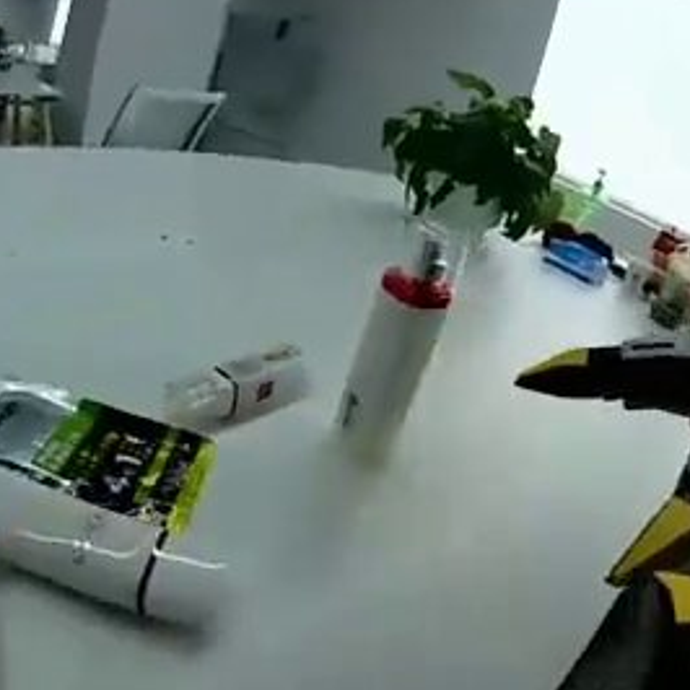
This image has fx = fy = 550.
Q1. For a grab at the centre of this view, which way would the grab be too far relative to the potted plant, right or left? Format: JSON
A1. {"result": "left"}

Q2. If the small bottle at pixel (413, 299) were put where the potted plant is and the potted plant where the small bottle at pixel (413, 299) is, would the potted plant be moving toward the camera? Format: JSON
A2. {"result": "yes"}

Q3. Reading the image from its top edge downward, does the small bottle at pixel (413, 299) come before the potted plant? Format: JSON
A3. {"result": "no"}

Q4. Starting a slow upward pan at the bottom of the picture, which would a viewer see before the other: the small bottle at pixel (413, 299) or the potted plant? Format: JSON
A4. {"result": "the small bottle"}

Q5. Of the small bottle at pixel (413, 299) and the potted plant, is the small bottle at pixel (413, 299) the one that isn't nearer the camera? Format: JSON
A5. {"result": "no"}

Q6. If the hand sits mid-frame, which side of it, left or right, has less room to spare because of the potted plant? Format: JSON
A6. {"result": "right"}

